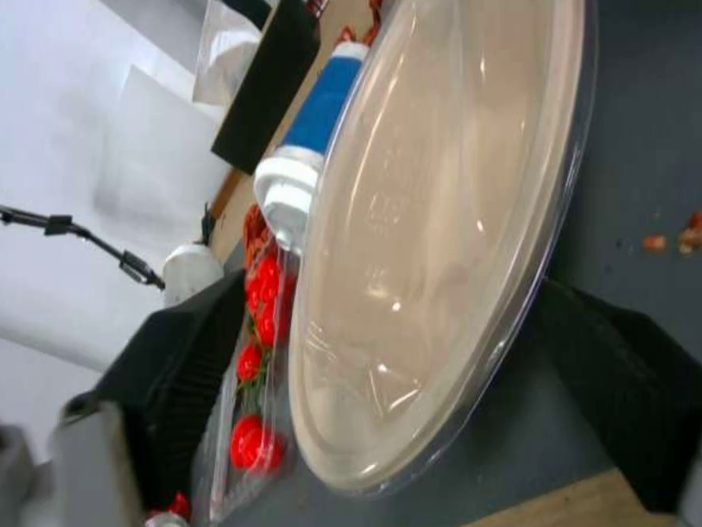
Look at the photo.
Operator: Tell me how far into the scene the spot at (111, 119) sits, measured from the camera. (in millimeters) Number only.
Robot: 772
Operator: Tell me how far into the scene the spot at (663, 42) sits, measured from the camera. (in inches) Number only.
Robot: 6.2
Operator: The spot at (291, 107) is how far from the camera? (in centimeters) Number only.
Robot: 63.9
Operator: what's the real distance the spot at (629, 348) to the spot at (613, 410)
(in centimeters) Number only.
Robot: 1.3
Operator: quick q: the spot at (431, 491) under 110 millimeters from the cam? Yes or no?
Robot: no
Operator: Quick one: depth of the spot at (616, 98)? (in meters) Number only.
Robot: 0.168
